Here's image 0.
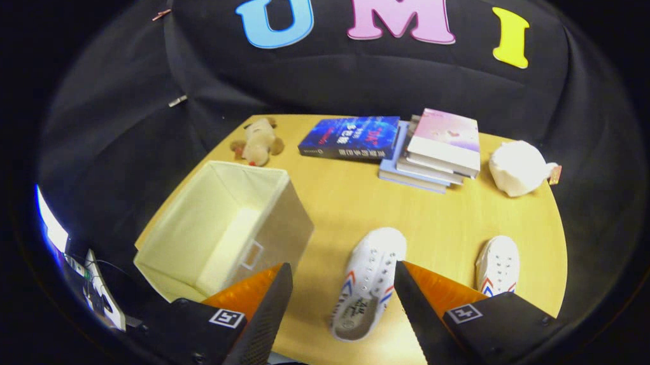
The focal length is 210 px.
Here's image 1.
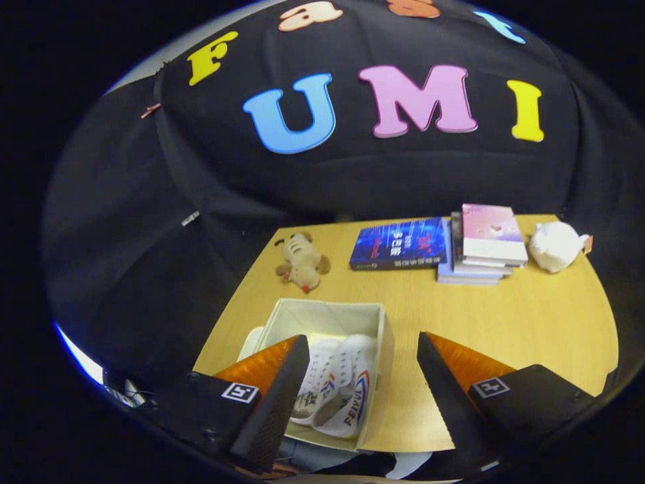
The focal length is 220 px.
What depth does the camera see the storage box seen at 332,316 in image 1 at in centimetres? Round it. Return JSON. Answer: {"value_cm": 38}
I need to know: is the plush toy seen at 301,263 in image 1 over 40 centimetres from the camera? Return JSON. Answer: {"value": true}
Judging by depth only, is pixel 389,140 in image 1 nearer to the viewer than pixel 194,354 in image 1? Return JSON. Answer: {"value": true}
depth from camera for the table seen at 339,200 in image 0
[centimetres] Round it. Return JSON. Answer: {"value_cm": 46}
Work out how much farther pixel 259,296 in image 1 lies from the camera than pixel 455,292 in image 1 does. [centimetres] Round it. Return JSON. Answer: {"value_cm": 22}
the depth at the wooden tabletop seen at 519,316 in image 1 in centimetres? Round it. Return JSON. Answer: {"value_cm": 31}
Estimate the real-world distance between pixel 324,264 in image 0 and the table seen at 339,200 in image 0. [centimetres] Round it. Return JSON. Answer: {"value_cm": 17}
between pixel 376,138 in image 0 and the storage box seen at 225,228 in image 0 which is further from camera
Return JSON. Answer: {"value": "pixel 376,138 in image 0"}
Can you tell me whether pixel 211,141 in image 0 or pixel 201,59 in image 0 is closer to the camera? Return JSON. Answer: {"value": "pixel 201,59 in image 0"}
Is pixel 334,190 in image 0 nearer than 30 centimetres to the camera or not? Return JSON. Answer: {"value": false}
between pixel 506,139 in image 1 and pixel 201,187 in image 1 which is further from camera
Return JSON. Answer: {"value": "pixel 201,187 in image 1"}
